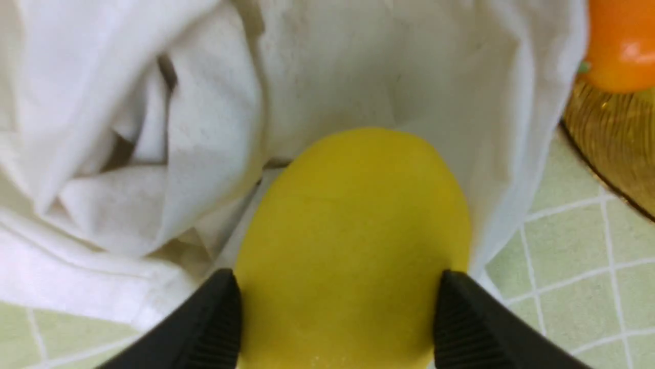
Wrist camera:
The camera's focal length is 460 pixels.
Measured from the camera, the surface at [302, 259] is 11.1 cm away.
In the real scene, the surface at [10, 351] and the surface at [348, 284] are separated by 17.8 cm, point to point.
The Euclidean distance from the surface at [333, 288] to the surface at [611, 221] measures 21.7 cm.
